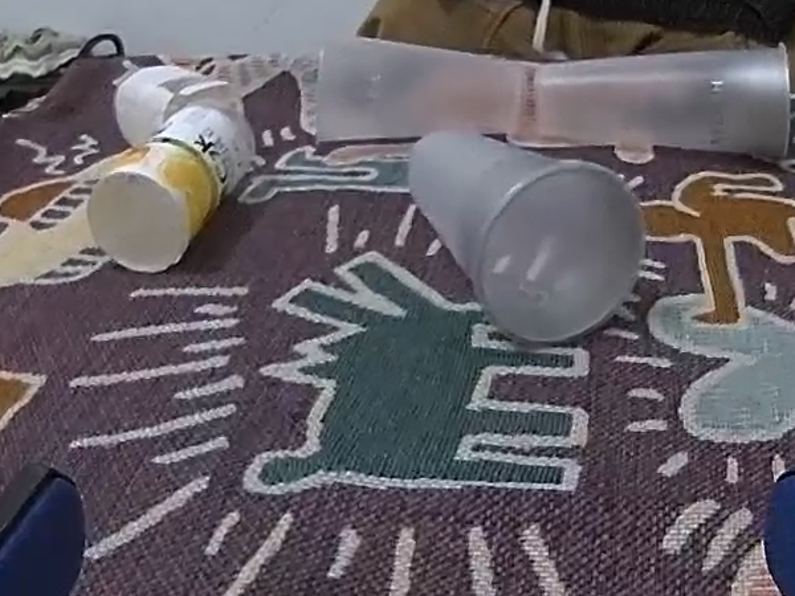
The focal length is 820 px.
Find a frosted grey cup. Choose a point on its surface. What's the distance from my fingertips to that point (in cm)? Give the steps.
Where the fingertips would meet: at (428, 462), depth ~ 12.9 cm
Frosted grey cup: at (528, 236), depth ~ 35.7 cm
Ahead = object depth - fingertip depth = 35.7 - 12.9 = 22.8 cm
Right of the fingertips ~ 4.6 cm
Down from the fingertips ~ -3.7 cm
Total distance = sqrt(ahead**2 + right**2 + down**2) = sqrt(22.8**2 + 4.6**2 + (-3.7)**2) = 23.6 cm
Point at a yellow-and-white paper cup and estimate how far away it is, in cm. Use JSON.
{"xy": [162, 199], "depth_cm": 42.7}
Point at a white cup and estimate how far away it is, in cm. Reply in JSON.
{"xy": [150, 96], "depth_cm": 55.6}
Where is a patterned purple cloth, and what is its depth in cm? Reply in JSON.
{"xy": [412, 454], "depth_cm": 31.5}
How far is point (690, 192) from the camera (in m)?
0.522
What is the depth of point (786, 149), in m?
0.538
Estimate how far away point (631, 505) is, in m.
0.283
